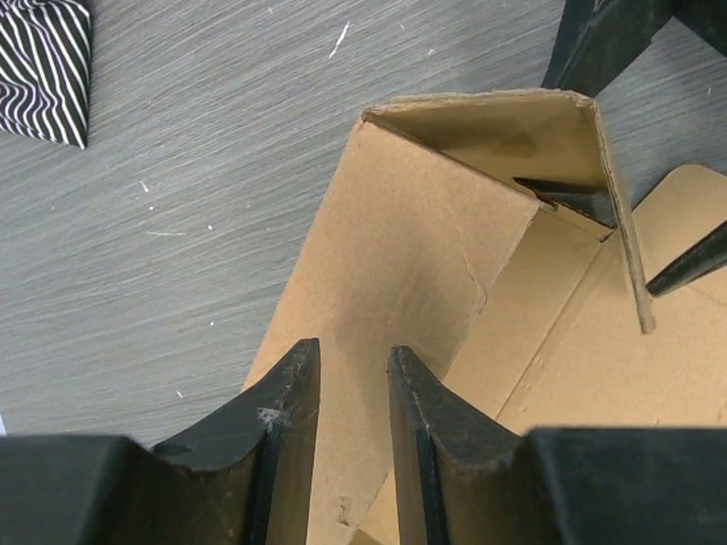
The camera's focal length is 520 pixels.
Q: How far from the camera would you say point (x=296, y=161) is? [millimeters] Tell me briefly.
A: The estimated depth of point (x=296, y=161) from the camera is 355 millimeters.
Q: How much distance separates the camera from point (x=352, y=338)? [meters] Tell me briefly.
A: In camera coordinates, point (x=352, y=338) has a depth of 0.157 meters.
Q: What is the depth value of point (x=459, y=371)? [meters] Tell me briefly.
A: In camera coordinates, point (x=459, y=371) has a depth of 0.330 meters.
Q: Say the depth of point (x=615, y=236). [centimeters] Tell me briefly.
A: The distance from the camera to point (x=615, y=236) is 29.1 centimeters.
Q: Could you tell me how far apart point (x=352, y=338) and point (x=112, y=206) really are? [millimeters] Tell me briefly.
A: A straight line from point (x=352, y=338) to point (x=112, y=206) would be 331 millimeters long.
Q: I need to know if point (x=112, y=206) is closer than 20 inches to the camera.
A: Yes.
